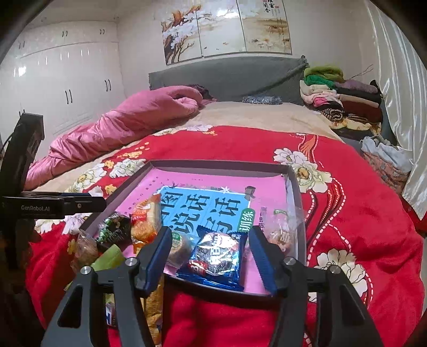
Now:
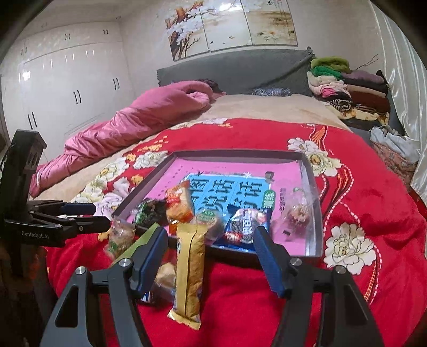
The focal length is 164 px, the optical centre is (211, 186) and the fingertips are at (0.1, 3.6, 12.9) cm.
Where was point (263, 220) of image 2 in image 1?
[234, 248]
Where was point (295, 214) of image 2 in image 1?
[274, 242]
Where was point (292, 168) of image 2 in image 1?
[276, 183]
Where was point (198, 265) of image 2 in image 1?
[156, 297]
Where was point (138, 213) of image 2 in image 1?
[102, 229]
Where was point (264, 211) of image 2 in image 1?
[237, 237]
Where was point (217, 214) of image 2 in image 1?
[184, 237]
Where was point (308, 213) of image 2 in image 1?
[289, 242]
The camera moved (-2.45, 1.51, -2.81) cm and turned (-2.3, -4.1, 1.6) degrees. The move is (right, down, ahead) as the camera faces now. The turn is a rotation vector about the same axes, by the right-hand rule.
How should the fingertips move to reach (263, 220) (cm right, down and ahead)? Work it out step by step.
Match in image 1: (234, 248)
Lens distortion: small
Corrected for the turn = (234, 248) rotated by (2.3, 4.1, -1.6) degrees = (247, 241)
Disparity in y = 241 - 220 = 21 px
Pixels from centre = 241 - 186 = 55 px
Depth = (focal length · move down - pixels from centre · move ahead) / disparity = (164 · 1.51 - 55 · (-2.81)) / 21 = (247.64 - (-154.55)) / 21 = 402.19 / 21 = 19.2 cm
Right of the camera ≈ 6.3 cm
Down from the camera ≈ 4.1 cm
Offset = (right, down, depth) - fingertips = (6.3, 4.1, 19.2) - (0.1, 3.6, 12.9) = (6.2, 0.5, 6.3) cm
Would the fingertips close on that exact spot? no
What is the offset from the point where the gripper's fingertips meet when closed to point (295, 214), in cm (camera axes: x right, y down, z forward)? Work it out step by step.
Match in image 1: (274, 242)
Lens distortion: too large to triangulate
Estimated depth ≈ 17.3 cm
Right of the camera ≈ 9.8 cm
Down from the camera ≈ 3.2 cm
Offset = (right, down, depth) - fingertips = (9.8, 3.2, 17.3) - (0.1, 3.6, 12.9) = (9.7, -0.4, 4.4) cm
Would the fingertips close on that exact spot? no
